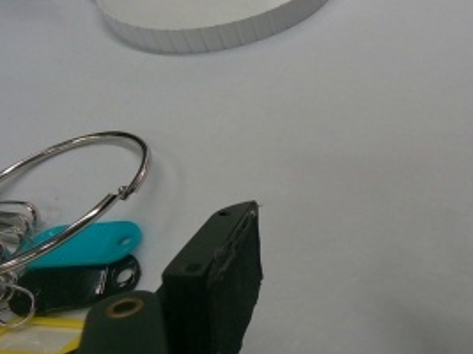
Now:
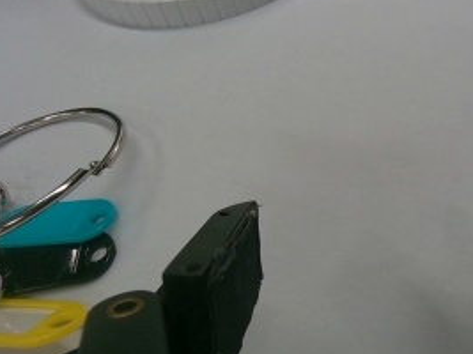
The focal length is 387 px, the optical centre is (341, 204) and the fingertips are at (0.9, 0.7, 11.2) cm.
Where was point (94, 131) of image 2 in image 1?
[121, 154]
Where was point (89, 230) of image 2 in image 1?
[116, 252]
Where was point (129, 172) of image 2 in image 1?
[153, 194]
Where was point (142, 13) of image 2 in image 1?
[166, 39]
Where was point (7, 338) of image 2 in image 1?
out of view
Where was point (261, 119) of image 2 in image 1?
[277, 140]
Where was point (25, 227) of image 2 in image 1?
[58, 250]
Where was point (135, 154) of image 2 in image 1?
[159, 177]
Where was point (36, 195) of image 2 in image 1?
[65, 216]
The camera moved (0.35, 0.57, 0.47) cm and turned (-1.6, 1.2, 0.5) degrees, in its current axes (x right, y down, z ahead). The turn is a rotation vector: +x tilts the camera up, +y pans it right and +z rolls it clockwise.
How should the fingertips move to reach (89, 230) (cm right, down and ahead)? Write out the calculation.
Match in image 1: (116, 252)
Lens distortion: small
Without the rotation = (116, 252) rotated by (1.6, -1.2, -0.5) degrees = (106, 244)
Shift in x = 106 - 89 = 17 px
Pixels from centre = 106 - 341 = -235 px
Depth = (focal length * move right - pixels from centre * move ahead) / shift = (387 * 0.35 - (-235) * 0.47) / 17 = (135.45 - (-110.45)) / 17 = 245.9 / 17 = 14.5 cm
Right of the camera = (x - centre x) * depth / focal length = (89 - 341) * 14.5 / 387 = -9.4 cm
Down from the camera = (y - centre y) * depth / focal length = (230 - 204) * 14.5 / 387 = 1.0 cm
Offset = (right, down, depth) - fingertips = (-9.4, 1.0, 14.5) - (0.9, 0.7, 11.2) = (-10.3, 0.3, 3.3) cm
Is that point where the fingertips would close? no
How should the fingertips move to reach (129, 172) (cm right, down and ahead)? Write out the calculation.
Match in image 1: (153, 194)
Lens distortion: small
Without the rotation = (153, 194) rotated by (1.6, -1.2, -0.5) degrees = (143, 185)
Shift in x = 143 - 129 = 14 px
Pixels from centre = 143 - 341 = -198 px
Depth = (focal length * move right - pixels from centre * move ahead) / shift = (387 * 0.35 - (-198) * 0.47) / 14 = (135.45 - (-93.06)) / 14 = 228.51 / 14 = 16.3 cm
Right of the camera = (x - centre x) * depth / focal length = (129 - 341) * 16.3 / 387 = -8.9 cm
Down from the camera = (y - centre y) * depth / focal length = (172 - 204) * 16.3 / 387 = -1.3 cm
Offset = (right, down, depth) - fingertips = (-8.9, -1.3, 16.3) - (0.9, 0.7, 11.2) = (-9.8, -2.0, 5.1) cm
Is that point where the fingertips would close? no
